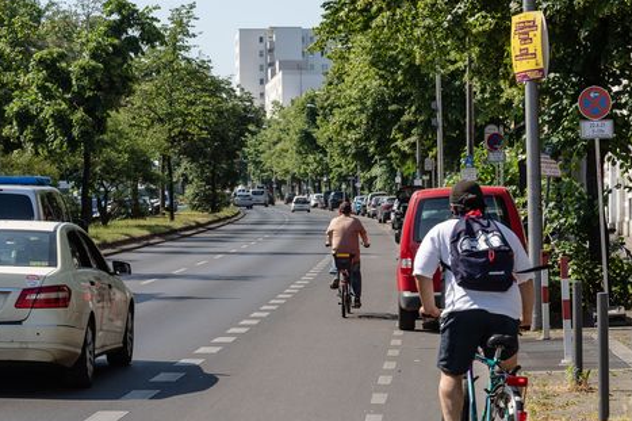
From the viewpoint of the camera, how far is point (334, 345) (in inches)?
745

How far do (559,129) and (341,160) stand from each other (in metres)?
53.5

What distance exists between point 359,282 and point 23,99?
32028 millimetres

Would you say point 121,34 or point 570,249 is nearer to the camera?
point 570,249

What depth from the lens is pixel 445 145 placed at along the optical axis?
6465 centimetres

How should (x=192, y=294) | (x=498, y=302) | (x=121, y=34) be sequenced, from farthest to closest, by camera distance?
(x=121, y=34) > (x=192, y=294) > (x=498, y=302)

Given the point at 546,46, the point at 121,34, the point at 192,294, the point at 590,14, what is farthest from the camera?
the point at 121,34

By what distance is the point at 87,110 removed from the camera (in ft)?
179

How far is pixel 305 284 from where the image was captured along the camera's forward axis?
33180 mm

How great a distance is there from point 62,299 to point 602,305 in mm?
5339

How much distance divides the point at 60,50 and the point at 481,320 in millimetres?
47910

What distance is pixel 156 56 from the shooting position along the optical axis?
264 feet

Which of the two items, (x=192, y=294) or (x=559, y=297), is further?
(x=192, y=294)

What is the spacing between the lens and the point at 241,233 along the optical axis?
72903 millimetres

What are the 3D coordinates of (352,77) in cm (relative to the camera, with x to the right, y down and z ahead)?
(126, -457, 5364)

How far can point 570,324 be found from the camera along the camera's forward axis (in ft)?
48.2

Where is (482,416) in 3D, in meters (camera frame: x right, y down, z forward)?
(0.93, 1.15, 8.59)

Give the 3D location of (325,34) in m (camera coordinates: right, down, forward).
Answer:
(0.18, -3.28, 29.02)

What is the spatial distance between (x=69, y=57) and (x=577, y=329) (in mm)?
47150

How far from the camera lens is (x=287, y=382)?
1485 cm

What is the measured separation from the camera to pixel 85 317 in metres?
14.3

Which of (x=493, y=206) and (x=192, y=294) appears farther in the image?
(x=192, y=294)

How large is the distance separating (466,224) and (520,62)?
10.2 meters
